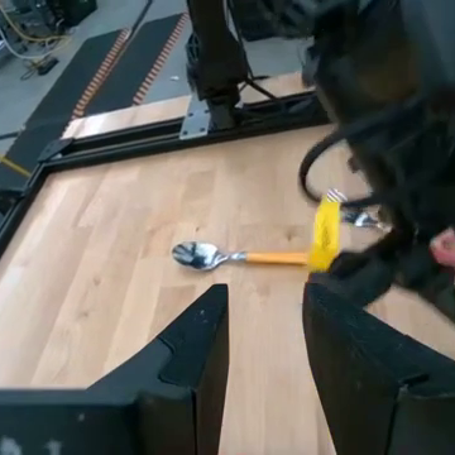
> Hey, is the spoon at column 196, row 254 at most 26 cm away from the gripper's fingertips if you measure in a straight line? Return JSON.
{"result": false}
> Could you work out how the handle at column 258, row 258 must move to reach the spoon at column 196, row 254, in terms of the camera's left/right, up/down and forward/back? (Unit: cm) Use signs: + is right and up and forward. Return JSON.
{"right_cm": -7.7, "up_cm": 0.3, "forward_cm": 2.4}
